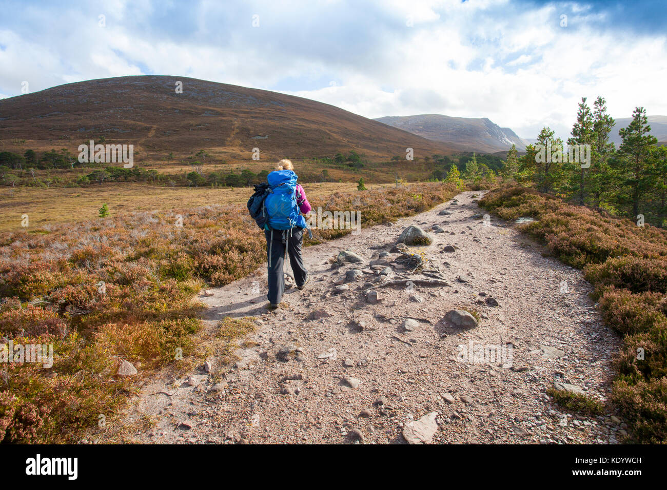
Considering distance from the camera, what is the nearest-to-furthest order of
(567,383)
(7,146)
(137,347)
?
(567,383) → (137,347) → (7,146)

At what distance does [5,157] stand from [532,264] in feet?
309

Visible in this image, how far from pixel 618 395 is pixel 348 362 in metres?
3.16

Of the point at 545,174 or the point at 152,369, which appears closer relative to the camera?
the point at 152,369

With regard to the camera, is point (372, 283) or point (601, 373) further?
point (372, 283)

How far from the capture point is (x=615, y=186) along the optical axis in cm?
2384

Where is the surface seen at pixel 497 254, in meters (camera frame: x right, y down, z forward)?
(5.24, 0.30, 8.77)

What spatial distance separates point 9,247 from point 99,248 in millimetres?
6745

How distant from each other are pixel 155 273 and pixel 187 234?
4236 millimetres

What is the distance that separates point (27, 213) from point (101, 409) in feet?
114

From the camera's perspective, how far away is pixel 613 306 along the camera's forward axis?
4.91 meters

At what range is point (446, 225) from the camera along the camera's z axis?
41.2 feet

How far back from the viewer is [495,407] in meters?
3.23

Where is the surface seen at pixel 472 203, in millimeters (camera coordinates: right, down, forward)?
(9076, -2725, 17891)

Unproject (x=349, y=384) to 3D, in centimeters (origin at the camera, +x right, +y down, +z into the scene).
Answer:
(21, 190, 373)

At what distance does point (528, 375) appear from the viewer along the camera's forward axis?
3.71 metres

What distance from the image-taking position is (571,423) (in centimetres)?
296

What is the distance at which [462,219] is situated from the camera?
13789 millimetres

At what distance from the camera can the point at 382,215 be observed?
14125mm

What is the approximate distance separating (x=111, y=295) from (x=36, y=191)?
55238 mm

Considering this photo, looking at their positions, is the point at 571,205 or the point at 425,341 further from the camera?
the point at 571,205

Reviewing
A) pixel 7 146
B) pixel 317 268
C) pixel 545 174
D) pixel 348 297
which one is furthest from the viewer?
pixel 7 146
